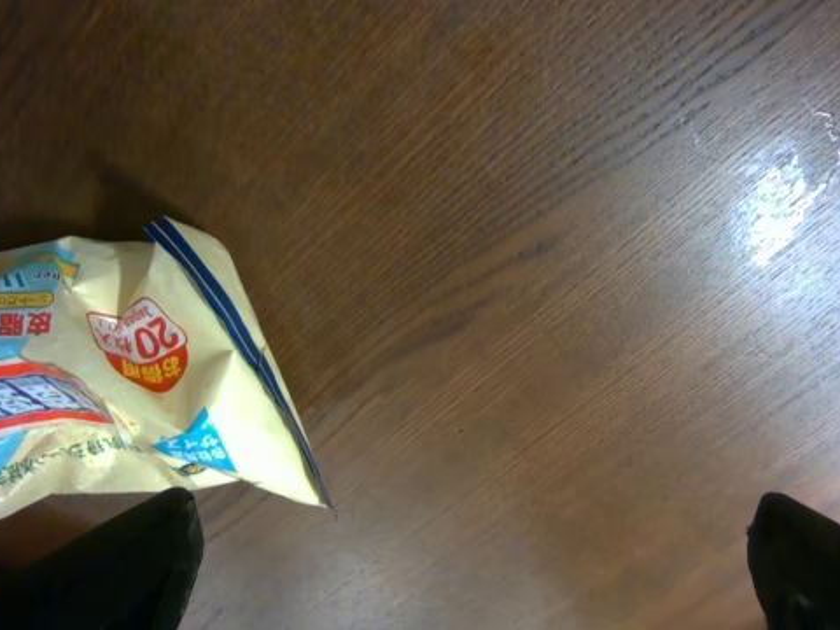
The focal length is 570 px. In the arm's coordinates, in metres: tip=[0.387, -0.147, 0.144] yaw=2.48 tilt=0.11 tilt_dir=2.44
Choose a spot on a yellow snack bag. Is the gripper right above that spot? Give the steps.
Yellow snack bag: at (102, 387)
Spot straight below the gripper: (436, 244)
Gap right in the image ~ -0.116 m
Gap up in the image ~ -0.032 m
Image right, in the arm's axes = (cos(yaw), sin(yaw)) = (cos(2.48), sin(2.48)) = (-0.789, 0.614)
Image up, in the arm's axes = (-sin(yaw), cos(yaw)) = (-0.614, -0.789)
Move = gap right * image right + gap up * image up = -0.116 * (-0.789, 0.614) + (-0.032) * (-0.614, -0.789) = (0.111, -0.046) m
Target = tip + move = (0.387, -0.147) + (0.111, -0.046) = (0.498, -0.193) m
Distance to move = sqrt(0.111**2 + (-0.046)**2) = 0.120 m
Lined up (within 0.02 m)? 0.120 >= 0.02, so no
